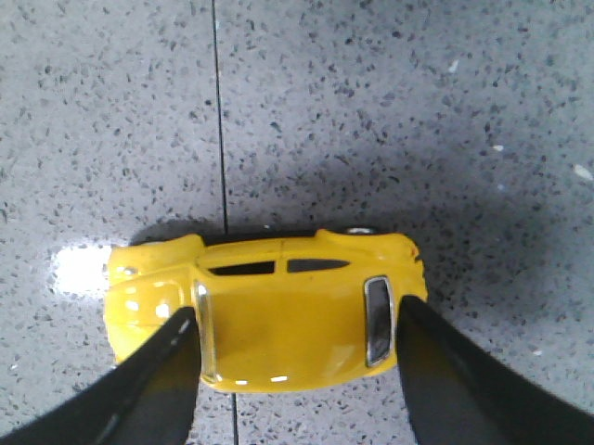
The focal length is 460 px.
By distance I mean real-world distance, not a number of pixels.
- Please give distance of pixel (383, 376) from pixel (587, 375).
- 7.3 cm.
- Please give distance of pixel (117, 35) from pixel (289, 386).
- 12.2 cm.
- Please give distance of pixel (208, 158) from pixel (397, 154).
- 6.4 cm.
